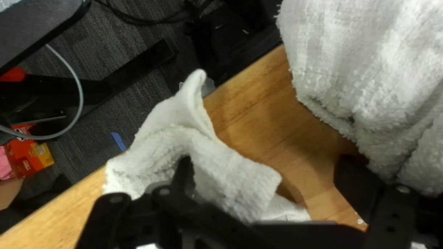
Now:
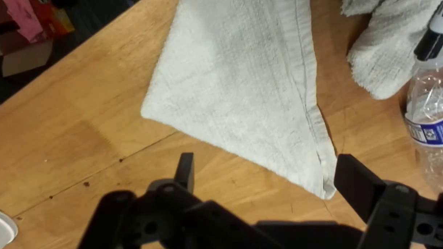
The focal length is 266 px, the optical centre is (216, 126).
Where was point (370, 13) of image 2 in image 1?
hidden
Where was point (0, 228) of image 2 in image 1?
out of view
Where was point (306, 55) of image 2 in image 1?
out of view
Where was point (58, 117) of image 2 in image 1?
out of view
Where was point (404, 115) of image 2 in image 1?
out of view
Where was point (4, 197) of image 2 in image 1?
out of view
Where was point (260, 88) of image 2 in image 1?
out of view
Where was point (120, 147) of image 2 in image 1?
out of view
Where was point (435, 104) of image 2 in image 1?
out of view
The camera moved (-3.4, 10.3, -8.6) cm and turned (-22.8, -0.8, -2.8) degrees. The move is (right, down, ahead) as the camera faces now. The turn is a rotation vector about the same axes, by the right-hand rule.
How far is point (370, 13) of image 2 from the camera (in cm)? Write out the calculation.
In image 1: hidden, so can't triangulate
Depth by eye ≈ 26.5 cm
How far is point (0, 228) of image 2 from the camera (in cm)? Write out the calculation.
In image 1: out of view, so can't triangulate
Depth by eye ≈ 43.1 cm
